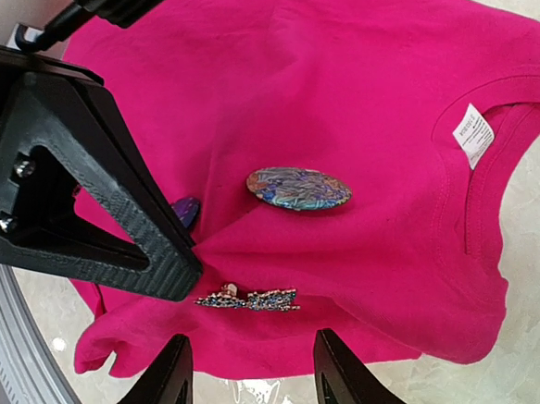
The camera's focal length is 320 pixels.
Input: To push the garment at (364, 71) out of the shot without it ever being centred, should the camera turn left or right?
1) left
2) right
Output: 1)
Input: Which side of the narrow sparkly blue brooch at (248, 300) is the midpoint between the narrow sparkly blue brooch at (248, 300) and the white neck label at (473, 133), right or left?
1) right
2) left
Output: 1)
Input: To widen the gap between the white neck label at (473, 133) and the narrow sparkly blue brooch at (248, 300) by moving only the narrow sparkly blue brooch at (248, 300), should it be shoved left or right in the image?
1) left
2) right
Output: 1)
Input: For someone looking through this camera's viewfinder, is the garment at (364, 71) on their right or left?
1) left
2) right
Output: 2)
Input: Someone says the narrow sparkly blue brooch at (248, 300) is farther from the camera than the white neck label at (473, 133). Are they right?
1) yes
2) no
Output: 2)
